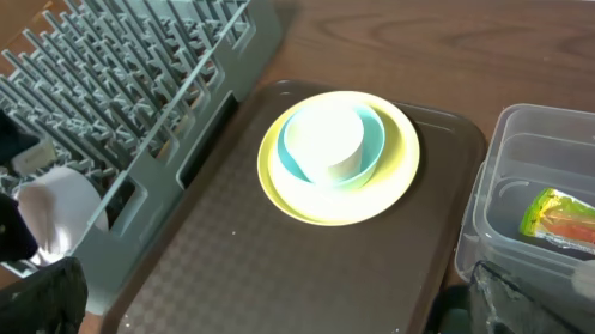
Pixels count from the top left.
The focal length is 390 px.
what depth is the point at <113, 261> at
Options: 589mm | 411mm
411mm
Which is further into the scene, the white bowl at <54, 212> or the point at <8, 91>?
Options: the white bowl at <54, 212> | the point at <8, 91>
the point at <8, 91>
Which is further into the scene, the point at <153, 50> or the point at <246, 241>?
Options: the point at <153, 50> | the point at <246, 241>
the point at <153, 50>
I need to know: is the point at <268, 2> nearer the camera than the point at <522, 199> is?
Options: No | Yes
No
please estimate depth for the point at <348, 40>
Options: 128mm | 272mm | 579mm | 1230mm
579mm
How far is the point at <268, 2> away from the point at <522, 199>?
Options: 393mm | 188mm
393mm
